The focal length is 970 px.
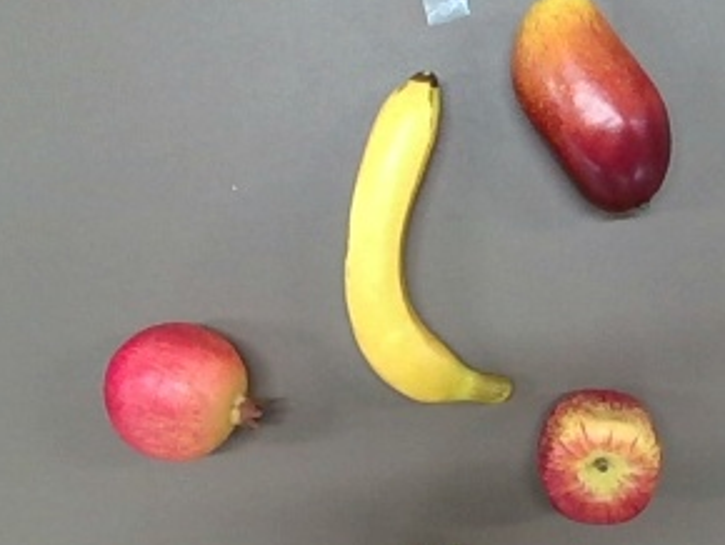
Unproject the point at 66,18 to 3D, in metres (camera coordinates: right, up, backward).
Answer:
(-0.168, 0.144, -0.572)

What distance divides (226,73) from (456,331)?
0.649ft

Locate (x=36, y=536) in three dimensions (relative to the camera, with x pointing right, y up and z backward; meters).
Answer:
(-0.204, -0.166, -0.616)

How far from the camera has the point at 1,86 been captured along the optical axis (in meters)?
0.582

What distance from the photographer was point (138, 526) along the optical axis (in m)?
0.607

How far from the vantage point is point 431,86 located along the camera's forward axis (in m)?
0.528

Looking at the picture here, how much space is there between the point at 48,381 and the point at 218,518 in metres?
0.133

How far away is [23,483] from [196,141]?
0.240m

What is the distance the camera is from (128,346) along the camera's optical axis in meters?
0.537

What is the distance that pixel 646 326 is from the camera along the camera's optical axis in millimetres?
550

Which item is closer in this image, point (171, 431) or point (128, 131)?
point (171, 431)

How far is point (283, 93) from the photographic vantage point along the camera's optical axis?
22.11 inches

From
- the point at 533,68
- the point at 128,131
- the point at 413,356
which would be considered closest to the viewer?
the point at 533,68

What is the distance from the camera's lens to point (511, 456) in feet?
1.873

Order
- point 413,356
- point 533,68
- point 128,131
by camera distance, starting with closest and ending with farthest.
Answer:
point 533,68 → point 413,356 → point 128,131

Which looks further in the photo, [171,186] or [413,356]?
[171,186]

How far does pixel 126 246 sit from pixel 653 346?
1.033 ft

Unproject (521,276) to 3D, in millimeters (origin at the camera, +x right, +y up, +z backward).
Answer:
(92, -2, -557)

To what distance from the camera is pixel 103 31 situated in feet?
1.870

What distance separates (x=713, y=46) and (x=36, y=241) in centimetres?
40.6

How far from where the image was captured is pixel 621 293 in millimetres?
550

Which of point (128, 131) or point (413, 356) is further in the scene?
point (128, 131)

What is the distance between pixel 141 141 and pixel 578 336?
0.278 metres
